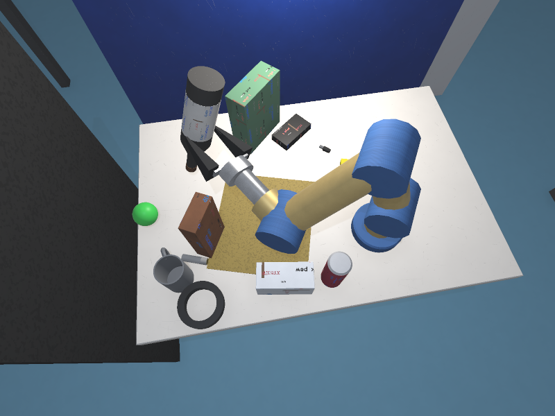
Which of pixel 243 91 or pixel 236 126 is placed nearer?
pixel 243 91

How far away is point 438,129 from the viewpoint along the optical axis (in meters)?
1.006

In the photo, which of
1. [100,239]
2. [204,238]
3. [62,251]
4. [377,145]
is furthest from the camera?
[100,239]

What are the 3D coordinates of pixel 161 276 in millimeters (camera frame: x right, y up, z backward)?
(-273, -162, -765)

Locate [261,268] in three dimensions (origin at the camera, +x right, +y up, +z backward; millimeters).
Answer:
(-36, -139, -747)

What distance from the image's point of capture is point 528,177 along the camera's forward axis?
6.574 feet

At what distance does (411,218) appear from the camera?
691mm

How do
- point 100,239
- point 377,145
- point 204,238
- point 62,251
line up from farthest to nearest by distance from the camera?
point 100,239
point 62,251
point 204,238
point 377,145

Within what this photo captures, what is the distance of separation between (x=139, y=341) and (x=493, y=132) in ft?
7.804

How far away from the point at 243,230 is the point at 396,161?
452 millimetres

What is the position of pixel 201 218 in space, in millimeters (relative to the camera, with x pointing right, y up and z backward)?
(-160, -21, -685)

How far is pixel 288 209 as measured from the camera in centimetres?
68.2

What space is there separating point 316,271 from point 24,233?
64.4 cm

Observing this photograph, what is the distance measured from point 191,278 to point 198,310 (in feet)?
0.259

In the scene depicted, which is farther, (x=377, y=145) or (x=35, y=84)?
(x=35, y=84)

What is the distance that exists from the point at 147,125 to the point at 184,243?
0.420m

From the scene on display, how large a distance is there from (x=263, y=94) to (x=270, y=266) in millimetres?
435

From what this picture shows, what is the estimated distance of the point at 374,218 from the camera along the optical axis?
27.68 inches

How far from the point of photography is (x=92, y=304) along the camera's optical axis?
880mm

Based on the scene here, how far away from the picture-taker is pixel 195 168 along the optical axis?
2.942ft

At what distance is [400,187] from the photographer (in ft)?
1.878

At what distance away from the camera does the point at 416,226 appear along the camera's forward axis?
869 millimetres
